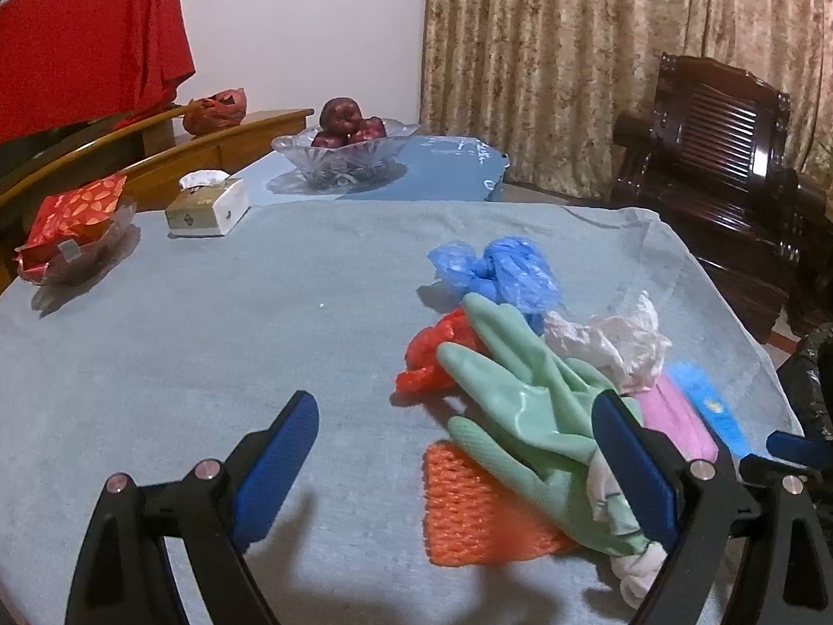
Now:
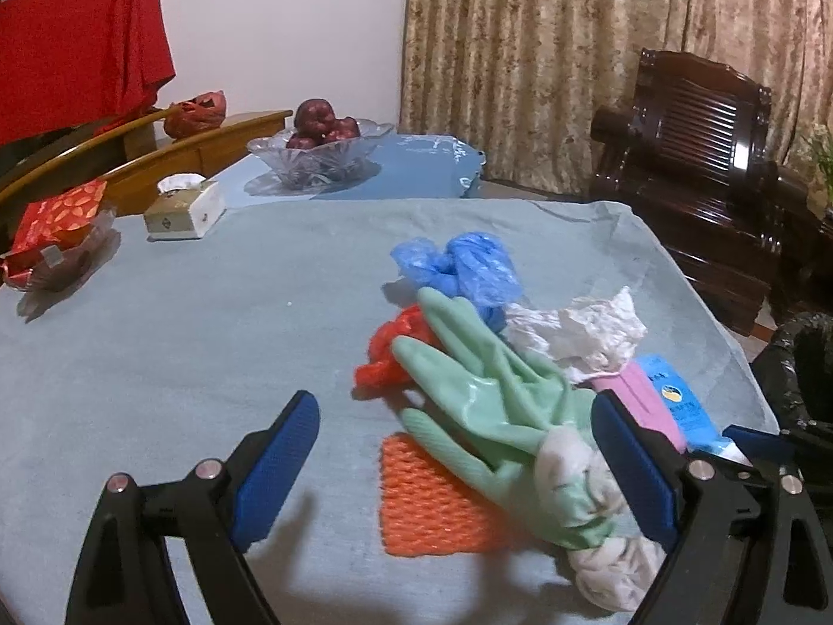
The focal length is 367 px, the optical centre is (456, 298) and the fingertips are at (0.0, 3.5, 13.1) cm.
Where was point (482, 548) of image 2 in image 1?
[528, 557]
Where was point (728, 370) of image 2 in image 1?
[756, 379]
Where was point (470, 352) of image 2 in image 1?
[519, 360]
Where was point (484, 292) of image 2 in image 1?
[525, 298]
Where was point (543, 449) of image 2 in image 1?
[595, 458]
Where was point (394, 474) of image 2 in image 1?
[439, 483]
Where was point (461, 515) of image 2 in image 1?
[508, 525]
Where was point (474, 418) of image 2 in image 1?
[525, 427]
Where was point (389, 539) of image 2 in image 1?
[434, 550]
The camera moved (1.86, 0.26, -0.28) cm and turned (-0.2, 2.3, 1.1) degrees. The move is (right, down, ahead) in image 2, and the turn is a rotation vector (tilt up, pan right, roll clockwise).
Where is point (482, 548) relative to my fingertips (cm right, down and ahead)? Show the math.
Same point in image 1: (528, 557)
Lens distortion: too large to triangulate
Depth ≈ 14.8 cm
Right of the camera ≈ 1.3 cm
Down from the camera ≈ 12.2 cm
Offset = (right, down, depth) - fingertips = (1.3, 12.2, 14.8) - (0.0, 3.5, 13.1) = (1.3, 8.7, 1.7) cm
If I closed now, would that point be between the fingertips? no
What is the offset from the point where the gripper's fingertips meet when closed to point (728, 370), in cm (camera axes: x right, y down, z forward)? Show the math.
Same point in image 1: (756, 379)
Lens distortion: too large to triangulate
Depth ≈ 23.1 cm
Right of the camera ≈ 21.9 cm
Down from the camera ≈ 5.8 cm
Offset = (right, down, depth) - fingertips = (21.9, 5.8, 23.1) - (0.0, 3.5, 13.1) = (21.9, 2.3, 10.0) cm
If I closed now, would that point be between the fingertips? no
